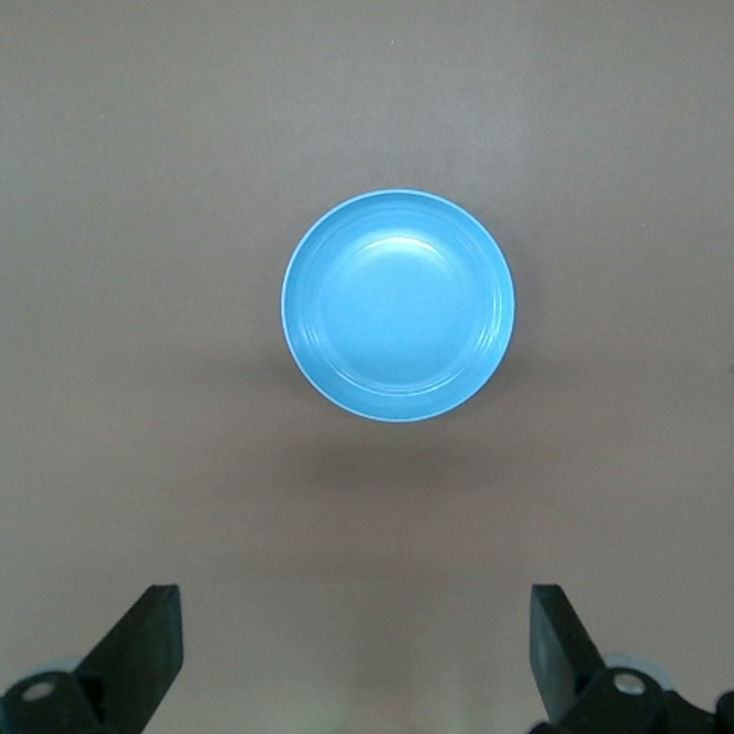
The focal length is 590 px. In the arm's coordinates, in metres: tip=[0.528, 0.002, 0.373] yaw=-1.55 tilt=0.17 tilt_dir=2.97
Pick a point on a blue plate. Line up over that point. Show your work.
Blue plate: at (398, 302)
Spot straight below the gripper: (396, 335)
Error right in the picture ≈ 0.003 m
Error up in the picture ≈ 0.029 m
Picture right, in the arm's axes = (cos(yaw), sin(yaw)) = (cos(-1.55), sin(-1.55)) = (0.021, -1.000)
Picture up, in the arm's axes = (-sin(yaw), cos(yaw)) = (1.000, 0.021)
Move = error right × picture right + error up × picture up = 0.003 × (0.021, -1.000) + 0.029 × (1.000, 0.021) = (0.029, -0.002) m
Goal = tip + move = (0.528, 0.002) + (0.029, -0.002) = (0.557, 0.000) m
Length of the move = √(0.029² + (-0.002)²) = 0.029 m
Lined up before moving (within 0.02 m)? 0.029 ≥ 0.02, so no
